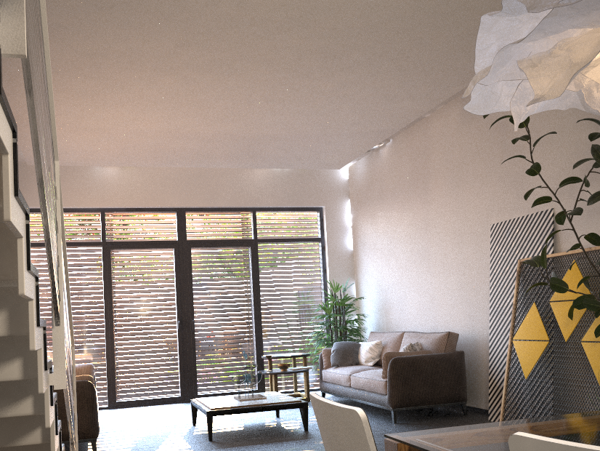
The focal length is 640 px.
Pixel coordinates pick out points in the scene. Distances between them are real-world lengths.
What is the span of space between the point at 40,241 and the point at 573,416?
8.21 m

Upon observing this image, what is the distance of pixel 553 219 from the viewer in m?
5.96

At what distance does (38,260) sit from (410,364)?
18.1 feet

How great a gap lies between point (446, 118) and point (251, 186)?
342 centimetres

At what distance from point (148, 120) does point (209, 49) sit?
1.95m

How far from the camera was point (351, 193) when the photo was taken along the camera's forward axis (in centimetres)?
1045

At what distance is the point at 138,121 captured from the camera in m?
7.22

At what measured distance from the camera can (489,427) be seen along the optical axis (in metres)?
2.28

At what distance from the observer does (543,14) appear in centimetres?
173

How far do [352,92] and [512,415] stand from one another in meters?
3.52

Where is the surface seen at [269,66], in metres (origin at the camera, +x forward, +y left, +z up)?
(5.94, 0.28, 1.42)

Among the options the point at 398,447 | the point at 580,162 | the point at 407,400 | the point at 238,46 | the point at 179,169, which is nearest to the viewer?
the point at 398,447

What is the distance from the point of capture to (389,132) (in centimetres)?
826

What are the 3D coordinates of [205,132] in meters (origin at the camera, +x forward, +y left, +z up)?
(7.79, 1.13, 1.10)

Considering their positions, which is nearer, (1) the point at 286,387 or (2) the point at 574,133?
(2) the point at 574,133

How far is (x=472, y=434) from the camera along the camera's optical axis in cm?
216

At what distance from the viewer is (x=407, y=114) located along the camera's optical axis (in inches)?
299

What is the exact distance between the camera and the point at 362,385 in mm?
7306

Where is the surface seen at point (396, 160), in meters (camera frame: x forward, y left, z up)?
(8.95, -1.31, 0.88)

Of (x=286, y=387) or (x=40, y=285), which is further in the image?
(x=286, y=387)

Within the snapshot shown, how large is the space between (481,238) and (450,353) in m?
1.28

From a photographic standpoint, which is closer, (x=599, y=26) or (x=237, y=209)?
(x=599, y=26)

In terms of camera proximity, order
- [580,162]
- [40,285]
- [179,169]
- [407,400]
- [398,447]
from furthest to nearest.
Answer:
1. [179,169]
2. [40,285]
3. [407,400]
4. [580,162]
5. [398,447]
